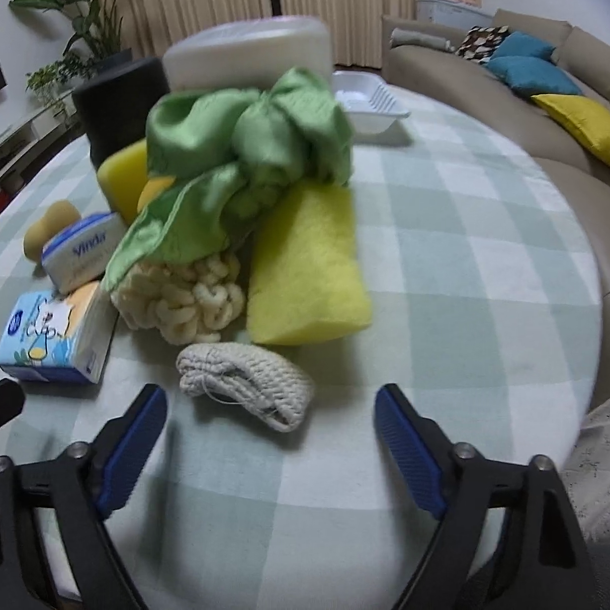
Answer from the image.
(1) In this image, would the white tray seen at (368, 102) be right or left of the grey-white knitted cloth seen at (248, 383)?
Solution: Right.
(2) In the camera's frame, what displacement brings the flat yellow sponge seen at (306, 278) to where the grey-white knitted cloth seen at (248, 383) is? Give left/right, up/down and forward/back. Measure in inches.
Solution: Left: 0.8 in / down: 1.5 in / forward: 0.0 in.
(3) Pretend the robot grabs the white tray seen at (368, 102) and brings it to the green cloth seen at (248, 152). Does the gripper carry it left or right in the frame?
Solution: Left.
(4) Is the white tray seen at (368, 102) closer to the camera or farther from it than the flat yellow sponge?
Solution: Farther.
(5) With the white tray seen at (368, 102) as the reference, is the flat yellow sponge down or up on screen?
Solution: Down.
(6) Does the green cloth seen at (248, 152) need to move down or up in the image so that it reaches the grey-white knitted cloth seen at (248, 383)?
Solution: Down.
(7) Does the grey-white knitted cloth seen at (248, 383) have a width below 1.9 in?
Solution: Yep.
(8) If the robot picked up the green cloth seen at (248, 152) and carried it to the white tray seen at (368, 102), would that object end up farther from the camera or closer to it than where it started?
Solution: Farther.
